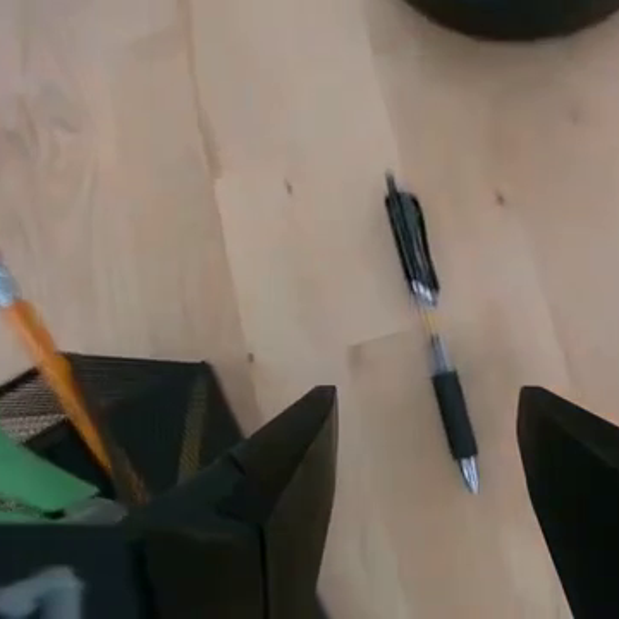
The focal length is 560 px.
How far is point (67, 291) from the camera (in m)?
0.284
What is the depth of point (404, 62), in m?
0.270
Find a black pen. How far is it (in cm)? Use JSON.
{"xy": [401, 205], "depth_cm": 25.9}
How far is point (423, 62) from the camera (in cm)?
26.9
